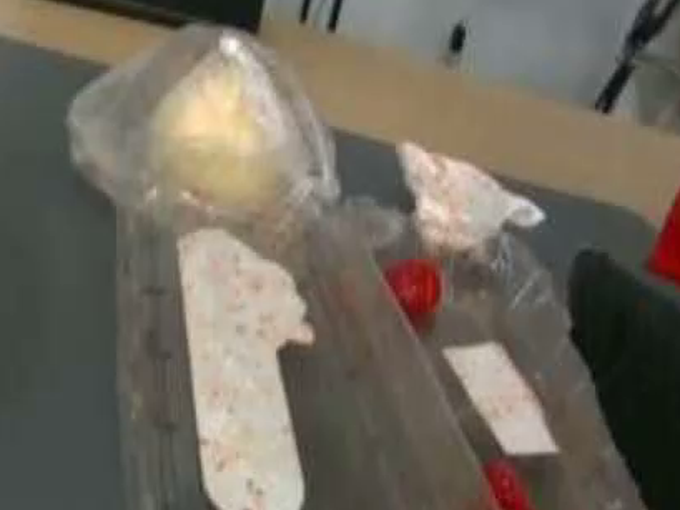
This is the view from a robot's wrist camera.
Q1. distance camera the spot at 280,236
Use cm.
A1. 39.1 cm

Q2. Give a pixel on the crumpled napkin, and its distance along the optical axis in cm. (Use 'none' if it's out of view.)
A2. 454,195, 47.8 cm

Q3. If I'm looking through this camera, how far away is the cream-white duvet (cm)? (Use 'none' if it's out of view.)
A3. none

